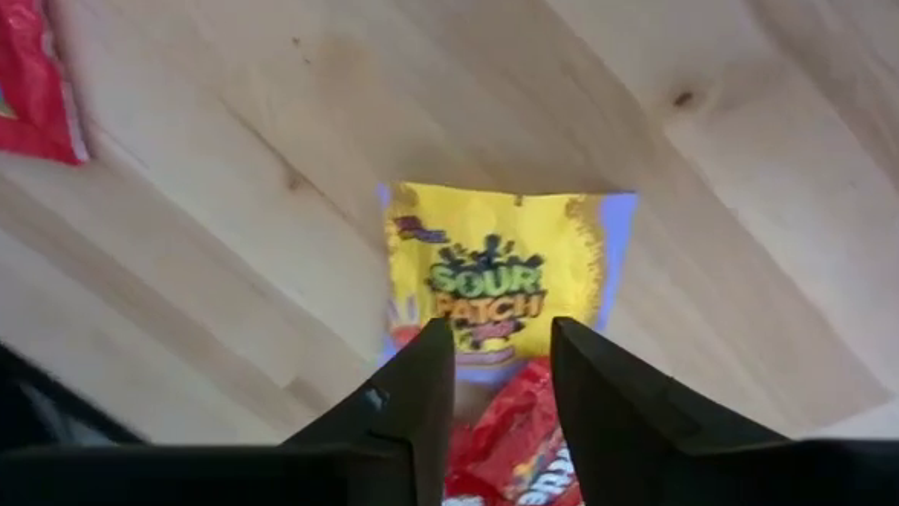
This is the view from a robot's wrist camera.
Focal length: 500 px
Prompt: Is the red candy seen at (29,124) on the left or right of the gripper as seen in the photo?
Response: Left.

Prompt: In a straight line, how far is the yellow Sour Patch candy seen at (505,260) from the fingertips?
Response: 0.04 m.

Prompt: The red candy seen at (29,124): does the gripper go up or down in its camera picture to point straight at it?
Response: Up.

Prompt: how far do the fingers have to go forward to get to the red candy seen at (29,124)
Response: 0.08 m.

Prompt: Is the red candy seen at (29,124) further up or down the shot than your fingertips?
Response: Up.

